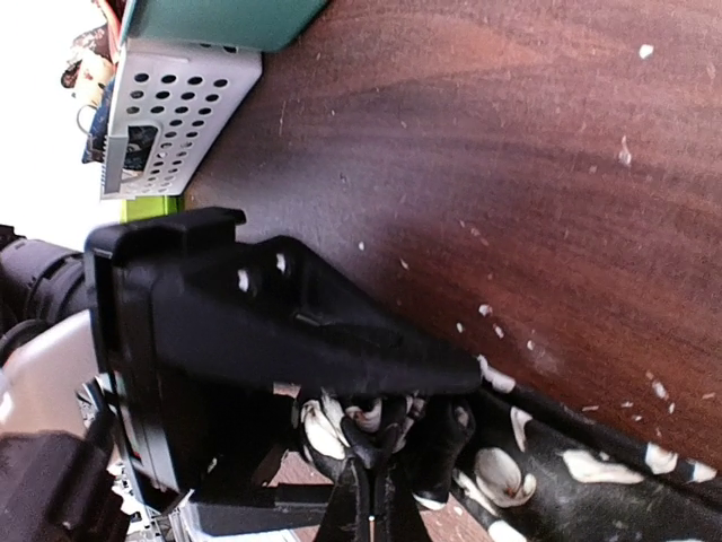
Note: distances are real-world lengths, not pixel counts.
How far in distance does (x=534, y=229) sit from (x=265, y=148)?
0.155 meters

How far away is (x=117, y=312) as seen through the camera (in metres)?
0.082

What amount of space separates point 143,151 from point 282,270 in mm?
188

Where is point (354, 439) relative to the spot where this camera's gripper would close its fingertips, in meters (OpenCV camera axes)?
(-0.005, -0.010, 0.001)

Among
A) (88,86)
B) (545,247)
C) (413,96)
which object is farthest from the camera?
(88,86)

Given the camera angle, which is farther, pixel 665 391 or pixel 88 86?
pixel 88 86

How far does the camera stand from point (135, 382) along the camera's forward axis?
8.4 centimetres

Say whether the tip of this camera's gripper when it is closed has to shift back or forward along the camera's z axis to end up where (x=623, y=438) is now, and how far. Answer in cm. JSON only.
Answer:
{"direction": "back", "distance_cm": 2.2}

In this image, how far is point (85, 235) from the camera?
1.879 ft

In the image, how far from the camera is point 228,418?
0.388ft

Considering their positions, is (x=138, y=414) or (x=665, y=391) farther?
(x=138, y=414)

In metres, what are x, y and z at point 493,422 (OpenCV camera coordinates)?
(0.035, 0.042, 0.096)

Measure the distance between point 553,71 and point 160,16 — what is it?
145mm

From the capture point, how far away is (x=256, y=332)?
7.9 centimetres

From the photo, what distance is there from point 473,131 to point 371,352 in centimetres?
6.5

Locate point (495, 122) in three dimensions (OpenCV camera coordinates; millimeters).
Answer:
(35, -39, 94)

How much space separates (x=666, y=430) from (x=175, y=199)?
15.62 inches

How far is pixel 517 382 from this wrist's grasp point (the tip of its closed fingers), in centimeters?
4.5

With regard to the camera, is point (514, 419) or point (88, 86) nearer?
point (514, 419)

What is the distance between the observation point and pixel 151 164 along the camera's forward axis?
0.251 m

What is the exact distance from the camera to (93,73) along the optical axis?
0.221 metres

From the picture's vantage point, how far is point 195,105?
0.202 metres

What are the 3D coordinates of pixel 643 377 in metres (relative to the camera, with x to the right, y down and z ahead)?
(0.062, 0.024, 0.067)

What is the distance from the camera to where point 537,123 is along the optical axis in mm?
84

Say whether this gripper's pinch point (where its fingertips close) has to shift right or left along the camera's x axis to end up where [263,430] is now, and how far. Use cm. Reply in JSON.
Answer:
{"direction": "left", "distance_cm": 3.7}

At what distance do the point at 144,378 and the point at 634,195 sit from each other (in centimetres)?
12.3

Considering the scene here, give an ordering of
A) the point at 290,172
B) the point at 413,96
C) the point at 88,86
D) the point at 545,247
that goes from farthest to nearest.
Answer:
1. the point at 88,86
2. the point at 290,172
3. the point at 413,96
4. the point at 545,247
